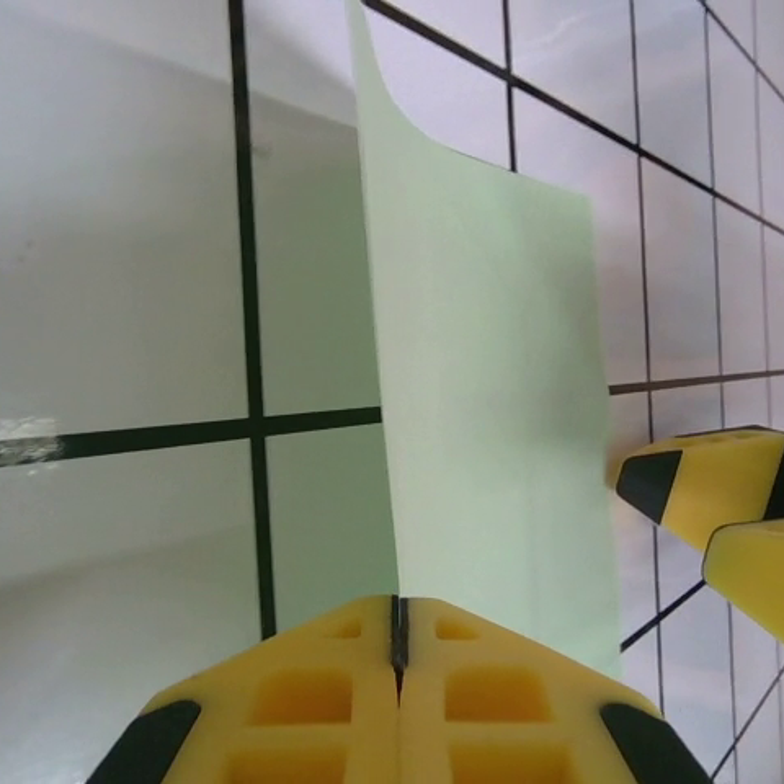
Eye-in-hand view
<question>Tell me how much farther the gripper must advance to line up with the pale green paper at [494, 387]. Answer in m. Round it. Leave out the unit.</question>
<answer>0.10</answer>
<question>Need the left-right offset of the pale green paper at [494, 387] wrt the fingertips. Answer in m. Round it. Leave out the unit. Count right as positive.</question>
<answer>+0.03</answer>
